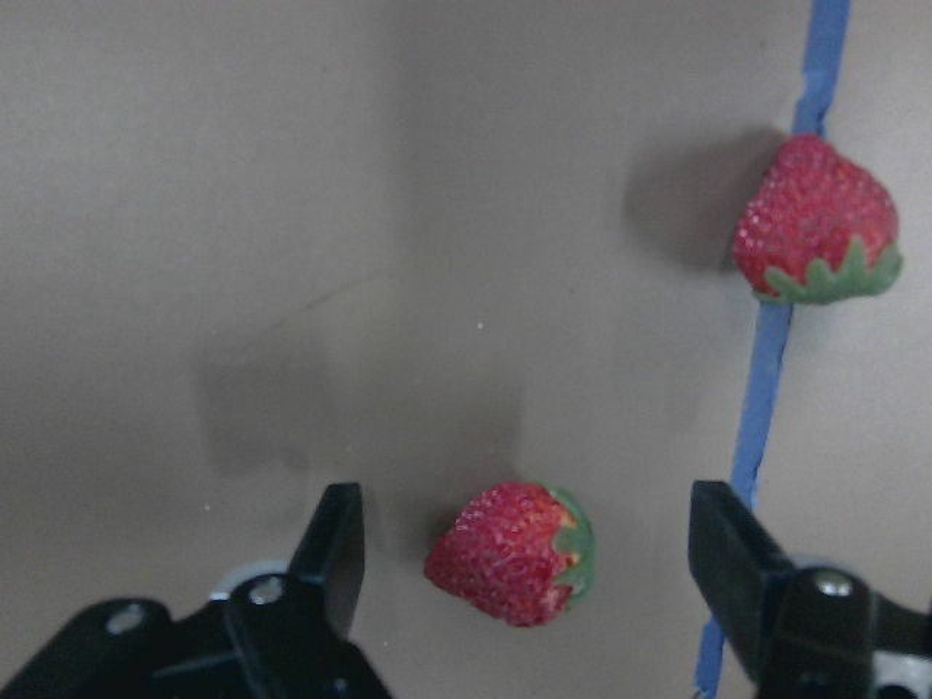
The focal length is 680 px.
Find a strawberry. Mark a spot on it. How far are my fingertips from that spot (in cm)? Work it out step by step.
Where the fingertips would meet: pixel (526, 512), depth ≈ 15.9 cm
Strawberry: pixel (817, 229), depth ≈ 13.3 cm
Forward = object depth - fingertip depth = 13.3 - 15.9 = -2.6 cm
Right of the fingertips ≈ 5.5 cm
Down from the fingertips ≈ -6.2 cm
Distance = √(forward² + right² + down²) = √((-2.6)² + 5.5² + (-6.2)²) = 8.7 cm
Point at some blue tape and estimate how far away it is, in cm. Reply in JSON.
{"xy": [826, 58], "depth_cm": 14.7}
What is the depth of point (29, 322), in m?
0.12
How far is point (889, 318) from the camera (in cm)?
18.2
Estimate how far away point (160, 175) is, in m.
0.12
